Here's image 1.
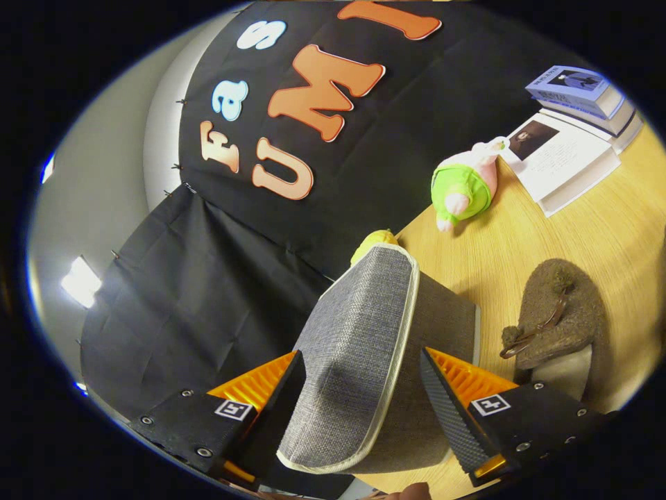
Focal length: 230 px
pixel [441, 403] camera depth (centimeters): 7.8
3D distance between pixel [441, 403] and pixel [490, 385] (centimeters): 2.7
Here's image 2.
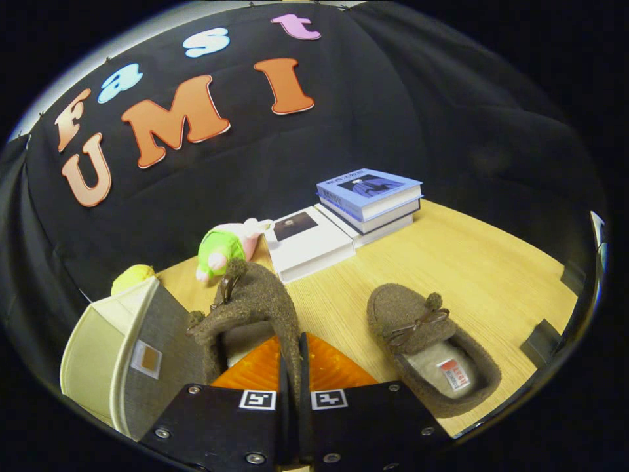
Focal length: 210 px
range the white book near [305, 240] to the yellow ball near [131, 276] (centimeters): 49.6
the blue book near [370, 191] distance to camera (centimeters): 43.5
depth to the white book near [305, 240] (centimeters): 46.2
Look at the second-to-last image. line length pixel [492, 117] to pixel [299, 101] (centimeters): 59.3
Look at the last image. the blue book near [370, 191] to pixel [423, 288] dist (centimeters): 25.1
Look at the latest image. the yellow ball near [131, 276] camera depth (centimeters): 42.2
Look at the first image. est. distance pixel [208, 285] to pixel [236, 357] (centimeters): 43.1
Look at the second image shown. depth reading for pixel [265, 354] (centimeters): 10.2
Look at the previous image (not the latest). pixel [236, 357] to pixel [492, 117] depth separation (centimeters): 48.7
